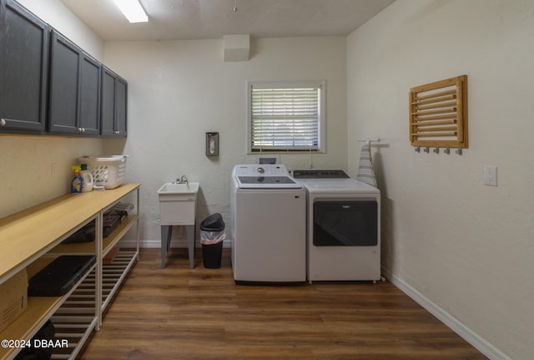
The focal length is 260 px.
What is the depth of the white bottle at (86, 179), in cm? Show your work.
Edge pixels: (85, 163), (88, 191)
Real size: about 28.1 cm
Size in pixels = sqrt((88 - 85)^2 + (191 - 163)^2) = 28 px
Distance from the camera = focal length * real size / size in pixels = 260 * 28.1 / 28 = 260.9 cm
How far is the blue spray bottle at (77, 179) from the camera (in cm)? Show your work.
Edge pixels: (77, 165), (76, 193)
Real size: about 27.7 cm
Size in pixels = sqrt((77 - 76)^2 + (193 - 165)^2) = 28 px
Distance from the camera = focal length * real size / size in pixels = 260 * 27.7 / 28 = 257.2 cm
